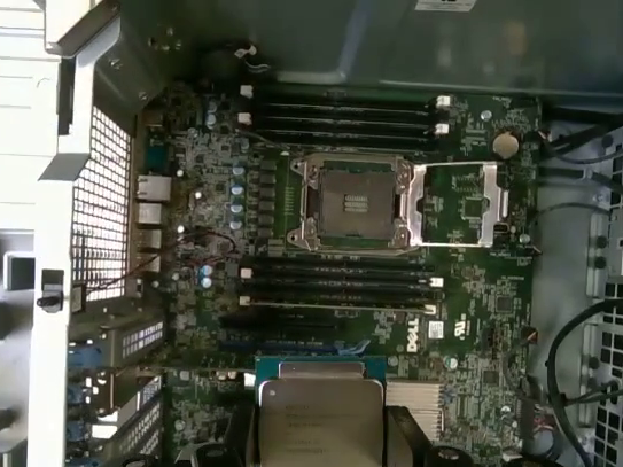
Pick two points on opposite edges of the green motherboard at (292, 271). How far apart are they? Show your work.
Real span ~ 28.8 cm
Opposite edges: (161, 267), (531, 281)
Span in pixels = sqrt((531 - 161)**2 + (281 - 267)**2) = 370 px
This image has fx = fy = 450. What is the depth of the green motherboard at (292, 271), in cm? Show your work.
Distance = focal length * real span / span in pixels = 450 * 28.8 / 370 = 35.0 cm
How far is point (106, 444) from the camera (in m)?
0.25
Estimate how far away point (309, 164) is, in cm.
34.6
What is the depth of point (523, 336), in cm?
35.1
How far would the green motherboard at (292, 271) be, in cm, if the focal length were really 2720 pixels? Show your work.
Distance = focal length * real span / span in pixels = 2720 * 28.8 / 370 = 211.7 cm
